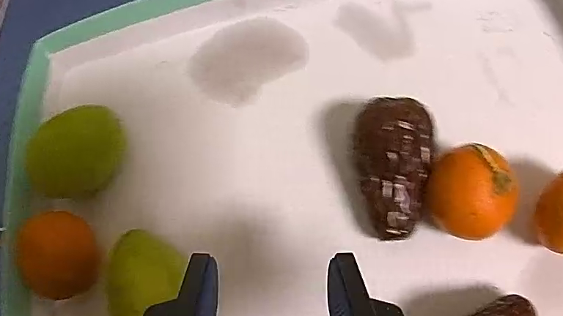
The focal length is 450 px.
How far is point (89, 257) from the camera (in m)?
0.176
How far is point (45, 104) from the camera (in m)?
0.223
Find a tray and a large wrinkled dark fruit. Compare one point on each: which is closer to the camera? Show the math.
Tray: pixel (235, 80), depth ≈ 21.7 cm
Large wrinkled dark fruit: pixel (394, 129), depth ≈ 16.0 cm
Compare the depths: 16.0 < 21.7
Closer: large wrinkled dark fruit
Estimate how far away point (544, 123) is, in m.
0.176
